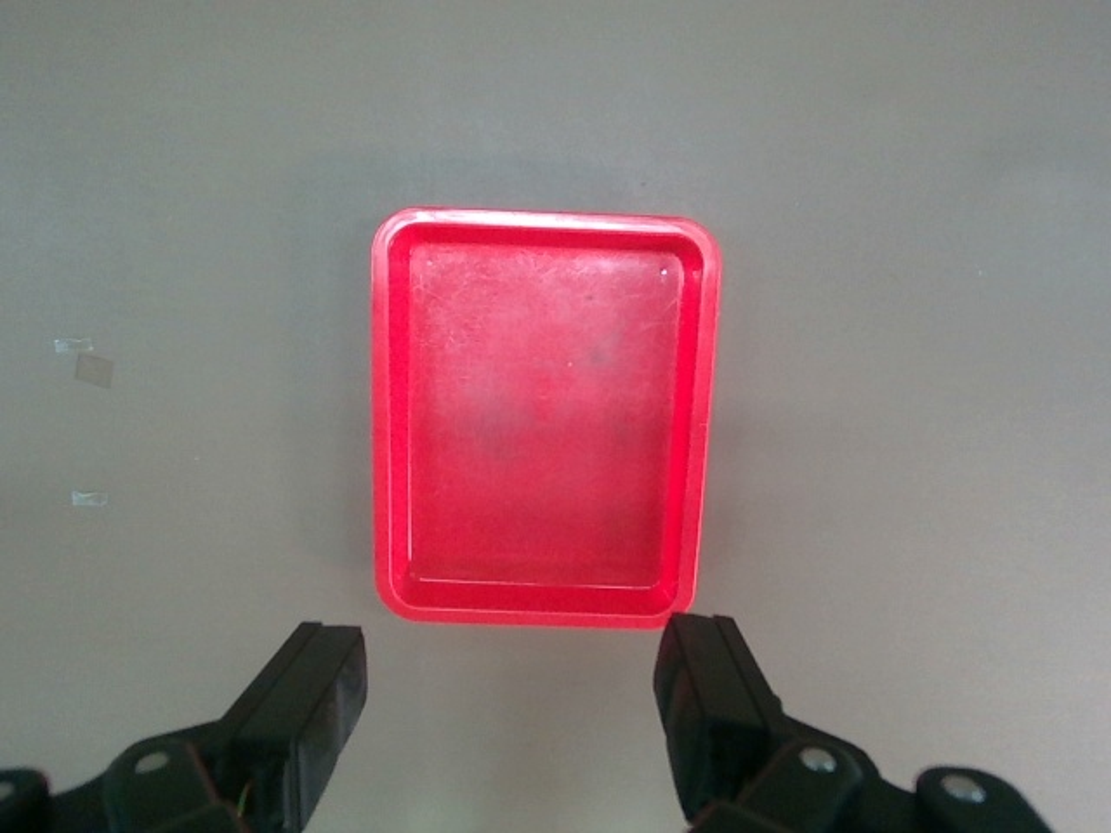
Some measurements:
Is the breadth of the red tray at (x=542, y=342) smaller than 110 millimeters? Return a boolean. False
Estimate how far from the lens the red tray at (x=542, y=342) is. About 54.4 centimeters
